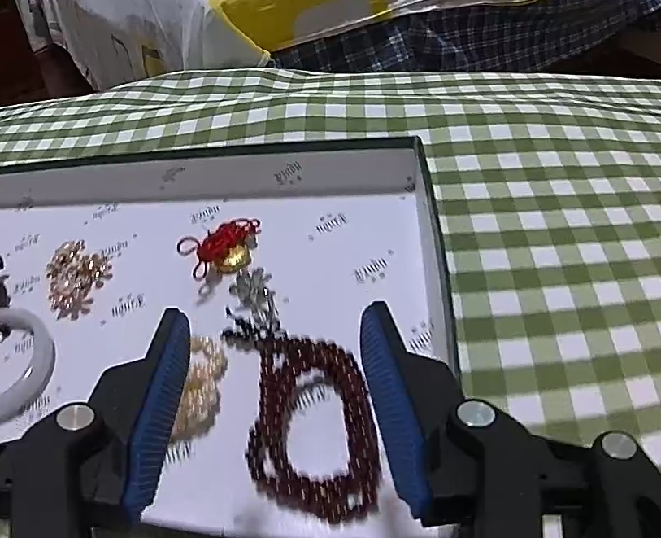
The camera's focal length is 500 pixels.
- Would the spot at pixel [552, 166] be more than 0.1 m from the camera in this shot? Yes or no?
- yes
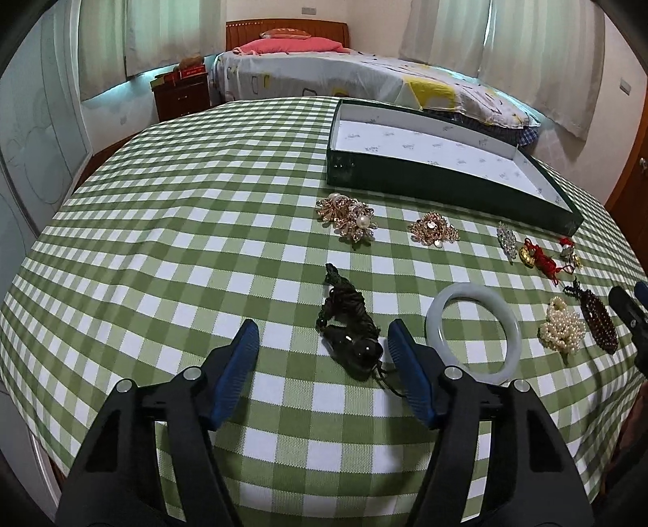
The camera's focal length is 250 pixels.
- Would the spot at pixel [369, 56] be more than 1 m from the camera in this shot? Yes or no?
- yes
